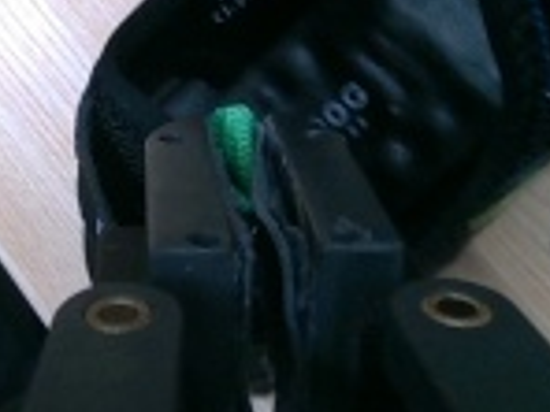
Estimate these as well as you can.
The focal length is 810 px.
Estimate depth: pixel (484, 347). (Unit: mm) I'd say 69 millimetres.
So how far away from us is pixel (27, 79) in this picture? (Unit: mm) 203 millimetres from the camera.
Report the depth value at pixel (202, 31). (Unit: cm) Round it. Around 14 centimetres.
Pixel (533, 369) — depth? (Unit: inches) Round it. 3 inches from the camera.
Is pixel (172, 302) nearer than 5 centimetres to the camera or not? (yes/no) No.
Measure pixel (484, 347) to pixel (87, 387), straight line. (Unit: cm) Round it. It comes to 3 centimetres.
